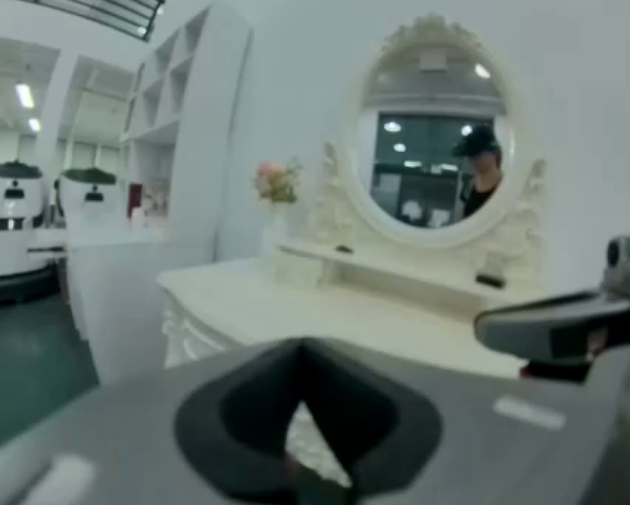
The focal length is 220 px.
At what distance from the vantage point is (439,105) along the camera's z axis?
503 mm

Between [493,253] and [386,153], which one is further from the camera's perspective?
[386,153]

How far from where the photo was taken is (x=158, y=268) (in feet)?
2.530

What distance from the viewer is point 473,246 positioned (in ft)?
1.645

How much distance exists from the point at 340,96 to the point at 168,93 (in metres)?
0.862

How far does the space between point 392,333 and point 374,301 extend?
138mm

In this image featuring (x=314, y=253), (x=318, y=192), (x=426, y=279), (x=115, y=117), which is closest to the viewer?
(x=426, y=279)

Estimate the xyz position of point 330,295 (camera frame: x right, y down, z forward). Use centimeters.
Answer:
(3.7, 10.2, 52.7)

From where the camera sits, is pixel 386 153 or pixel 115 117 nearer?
pixel 386 153

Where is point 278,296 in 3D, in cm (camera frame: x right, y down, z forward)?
(-7.8, 9.7, 47.7)

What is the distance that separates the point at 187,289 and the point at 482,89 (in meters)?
0.888

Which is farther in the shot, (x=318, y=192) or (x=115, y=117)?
(x=115, y=117)

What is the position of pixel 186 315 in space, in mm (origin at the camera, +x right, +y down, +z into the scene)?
(-252, 131, 395)

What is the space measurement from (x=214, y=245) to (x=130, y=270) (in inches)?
15.56

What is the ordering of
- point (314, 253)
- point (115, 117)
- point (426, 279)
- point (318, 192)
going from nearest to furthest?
point (426, 279) → point (314, 253) → point (318, 192) → point (115, 117)

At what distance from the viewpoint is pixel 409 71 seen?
1.669 ft

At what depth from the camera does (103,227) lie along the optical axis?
0.774 metres

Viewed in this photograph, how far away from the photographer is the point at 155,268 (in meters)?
0.761

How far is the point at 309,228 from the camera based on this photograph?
2.319 feet

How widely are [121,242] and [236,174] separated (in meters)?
0.543

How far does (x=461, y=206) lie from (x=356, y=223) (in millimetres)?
291

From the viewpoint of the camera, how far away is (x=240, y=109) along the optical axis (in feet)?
2.811

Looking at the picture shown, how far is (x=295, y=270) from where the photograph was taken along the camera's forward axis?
530mm
